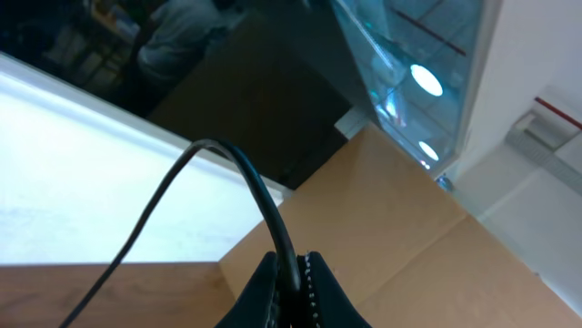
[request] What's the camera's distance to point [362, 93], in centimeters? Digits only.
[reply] 99
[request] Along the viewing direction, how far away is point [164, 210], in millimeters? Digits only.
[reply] 730
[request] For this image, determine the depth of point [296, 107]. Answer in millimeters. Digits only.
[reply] 839
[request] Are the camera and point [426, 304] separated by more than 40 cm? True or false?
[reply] true
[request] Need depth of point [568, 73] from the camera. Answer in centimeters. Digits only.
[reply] 231
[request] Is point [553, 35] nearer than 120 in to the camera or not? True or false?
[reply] true
